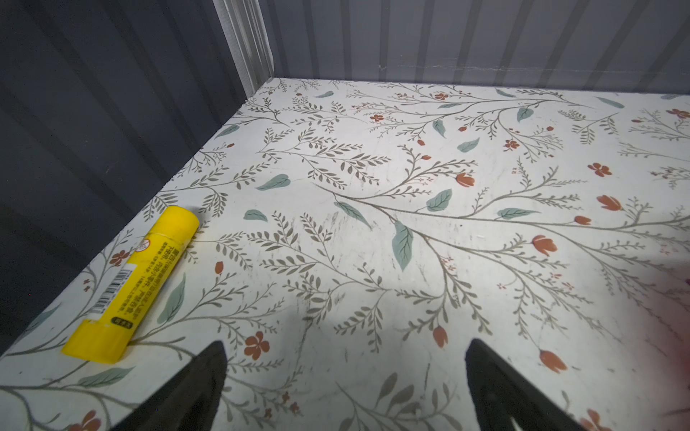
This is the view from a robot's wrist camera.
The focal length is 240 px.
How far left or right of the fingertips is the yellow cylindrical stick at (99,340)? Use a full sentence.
The horizontal offset in the image from the tool tip to the yellow cylindrical stick at (99,340) is 0.133 meters left.
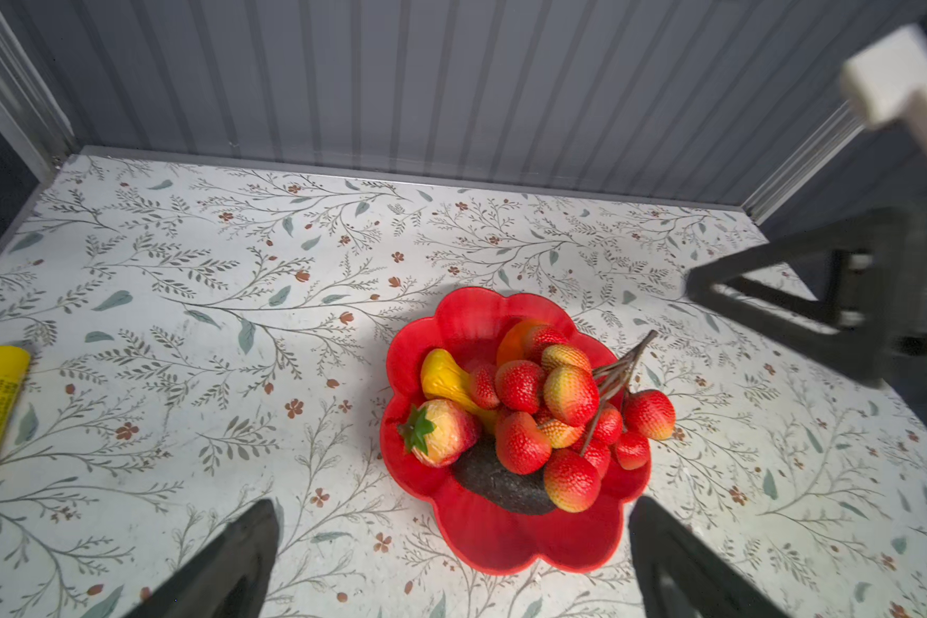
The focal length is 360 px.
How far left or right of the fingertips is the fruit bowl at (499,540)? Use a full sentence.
The horizontal offset in the image from the tool tip to the fruit bowl at (499,540) is 0.039 meters right.
